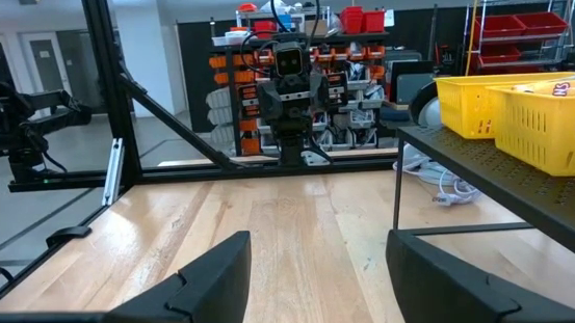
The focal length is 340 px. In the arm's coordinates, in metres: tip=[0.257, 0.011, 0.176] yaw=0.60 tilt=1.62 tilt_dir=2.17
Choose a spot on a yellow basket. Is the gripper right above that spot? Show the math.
Yellow basket: pixel (550, 132)
Where the gripper would land: below the picture
Error right in the picture: about 0.172 m
Error up in the picture: about 0.131 m
Picture right, in the arm's axes = (cos(yaw), sin(yaw)) = (cos(0.60), sin(0.60)) = (0.825, 0.565)
Picture up, in the arm's axes = (-sin(yaw), cos(yaw)) = (-0.565, 0.825)
Move = error right * picture right + error up * picture up = 0.172 * (0.825, 0.565) + 0.131 * (-0.565, 0.825) = (0.068, 0.205) m
Target = tip + move = (0.257, 0.011) + (0.068, 0.205) = (0.325, 0.216) m
Distance to move = sqrt(0.068^2 + 0.205^2) = 0.216 m
Lined up (within 0.02 m)? 0.216 >= 0.02, so no
